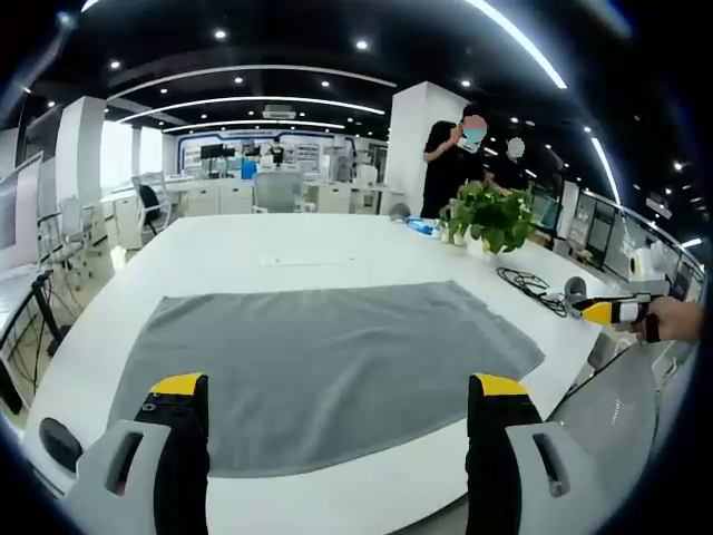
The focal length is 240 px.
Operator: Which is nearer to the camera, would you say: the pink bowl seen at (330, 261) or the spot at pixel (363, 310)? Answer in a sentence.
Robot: I'd need a view that shows the pink bowl, and this one doesn't.
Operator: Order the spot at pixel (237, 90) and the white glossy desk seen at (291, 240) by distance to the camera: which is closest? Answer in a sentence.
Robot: For the spot at pixel (237, 90) versus the white glossy desk seen at (291, 240), closer to the camera is the white glossy desk seen at (291, 240).
